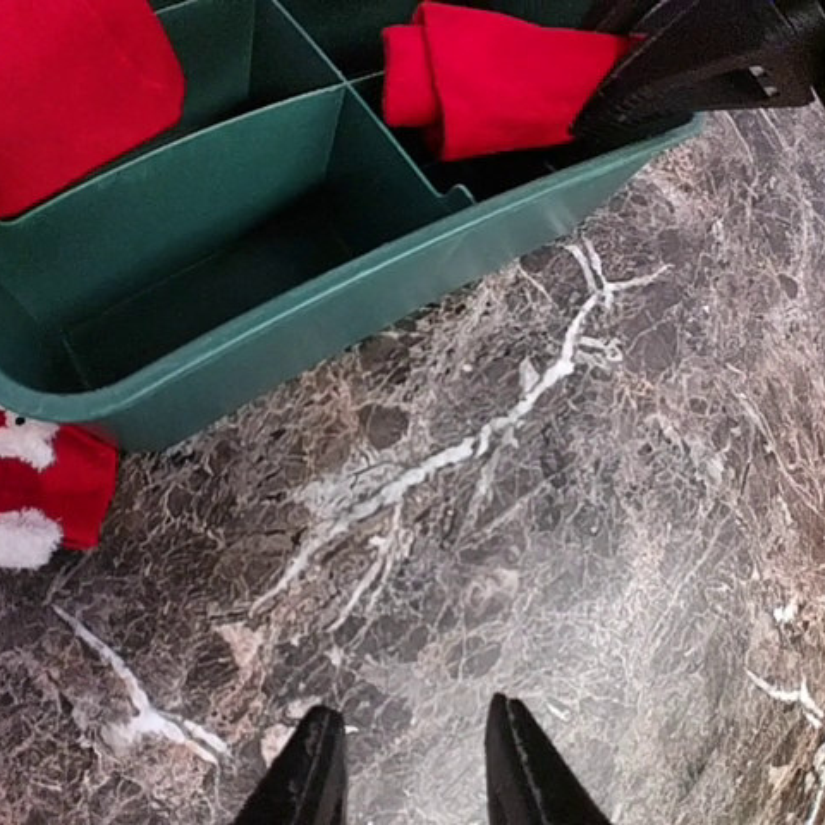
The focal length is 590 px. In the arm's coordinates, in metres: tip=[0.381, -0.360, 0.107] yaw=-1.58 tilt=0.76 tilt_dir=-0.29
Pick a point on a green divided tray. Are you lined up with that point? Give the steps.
Green divided tray: at (277, 227)
Spot straight below the gripper: (340, 665)
Error right in the picture ≈ -0.026 m
Error up in the picture ≈ 0.149 m
Picture right, in the arm's axes = (cos(yaw), sin(yaw)) = (cos(-1.58), sin(-1.58)) = (-0.009, -1.000)
Picture up, in the arm's axes = (-sin(yaw), cos(yaw)) = (1.000, -0.009)
Move = error right × picture right + error up × picture up = -0.026 × (-0.009, -1.000) + 0.149 × (1.000, -0.009) = (0.149, 0.025) m
Goal = tip + move = (0.381, -0.360) + (0.149, 0.025) = (0.530, -0.335) m
Length of the move = √(0.149² + 0.025²) = 0.151 m
Lined up (within 0.02 m)? 0.151 ≥ 0.02, so no
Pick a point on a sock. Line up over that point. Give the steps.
Sock: at (492, 85)
Spot straight below the gripper: (340, 665)
Error right in the picture ≈ 0.024 m
Error up in the picture ≈ 0.146 m
Picture right, in the arm's axes = (cos(yaw), sin(yaw)) = (cos(-1.58), sin(-1.58)) = (-0.009, -1.000)
Picture up, in the arm's axes = (-sin(yaw), cos(yaw)) = (1.000, -0.009)
Move = error right × picture right + error up × picture up = 0.024 × (-0.009, -1.000) + 0.146 × (1.000, -0.009) = (0.146, -0.025) m
Goal = tip + move = (0.381, -0.360) + (0.146, -0.025) = (0.527, -0.385) m
Length of the move = √(0.146² + (-0.025)²) = 0.148 m
Lined up before moving (within 0.02 m)? 0.148 ≥ 0.02, so no
